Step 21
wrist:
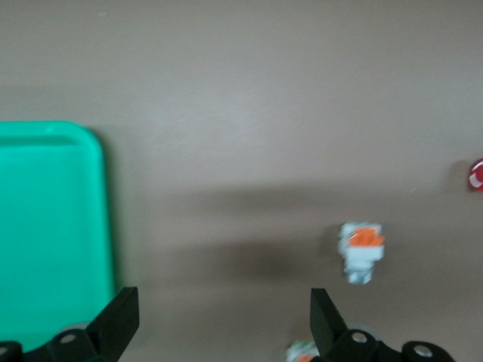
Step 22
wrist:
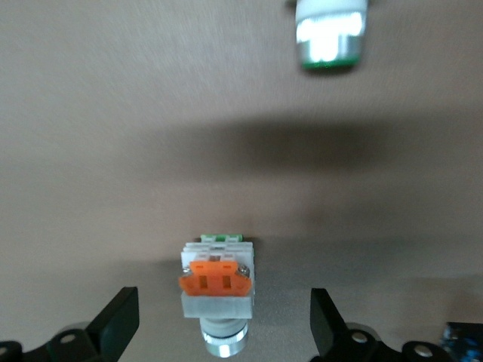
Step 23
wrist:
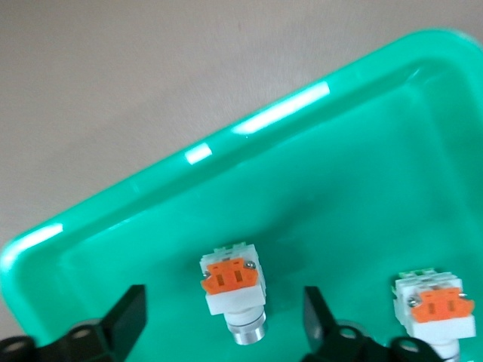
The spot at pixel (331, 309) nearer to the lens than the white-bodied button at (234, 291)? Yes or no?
No
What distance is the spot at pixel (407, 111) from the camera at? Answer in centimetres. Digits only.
19.0
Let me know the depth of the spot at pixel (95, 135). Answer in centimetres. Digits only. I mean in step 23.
20.5
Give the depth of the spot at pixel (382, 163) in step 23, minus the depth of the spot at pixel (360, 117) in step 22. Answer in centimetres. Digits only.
5.4
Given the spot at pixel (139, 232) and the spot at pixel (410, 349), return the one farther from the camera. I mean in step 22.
spot at pixel (139, 232)
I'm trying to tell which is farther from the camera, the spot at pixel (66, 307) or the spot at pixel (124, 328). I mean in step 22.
spot at pixel (66, 307)
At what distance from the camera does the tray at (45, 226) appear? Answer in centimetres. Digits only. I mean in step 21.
33.2
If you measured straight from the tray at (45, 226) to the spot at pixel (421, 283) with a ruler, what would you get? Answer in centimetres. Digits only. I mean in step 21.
44.1
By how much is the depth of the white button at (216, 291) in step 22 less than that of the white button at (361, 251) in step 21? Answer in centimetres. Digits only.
15.8
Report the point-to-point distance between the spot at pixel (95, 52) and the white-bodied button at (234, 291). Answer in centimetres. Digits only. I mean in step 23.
18.3
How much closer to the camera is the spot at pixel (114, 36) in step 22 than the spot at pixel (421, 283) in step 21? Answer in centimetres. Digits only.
20.1
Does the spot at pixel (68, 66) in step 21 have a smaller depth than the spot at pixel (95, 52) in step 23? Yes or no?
No
